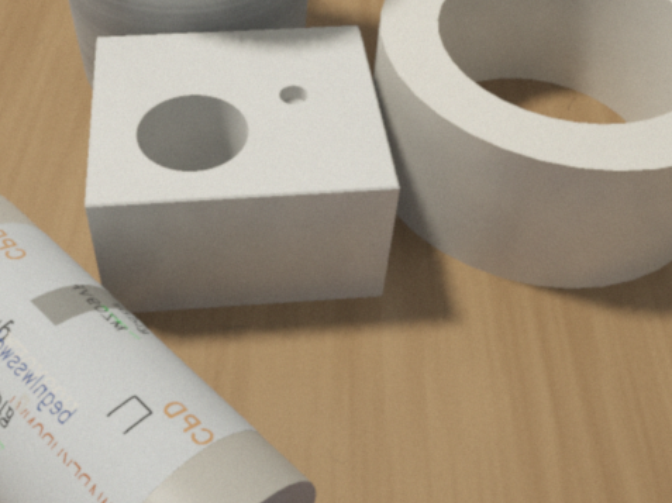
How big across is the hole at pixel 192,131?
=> 2.9 centimeters
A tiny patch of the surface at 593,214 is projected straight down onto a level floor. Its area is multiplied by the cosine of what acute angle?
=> 90 deg
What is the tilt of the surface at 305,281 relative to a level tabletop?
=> 90 deg
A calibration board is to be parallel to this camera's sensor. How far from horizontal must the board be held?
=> 39 deg
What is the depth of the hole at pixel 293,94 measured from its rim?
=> 0.5 centimeters
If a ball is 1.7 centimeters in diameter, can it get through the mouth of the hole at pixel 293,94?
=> no
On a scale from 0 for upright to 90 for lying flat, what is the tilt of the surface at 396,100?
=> 0 deg
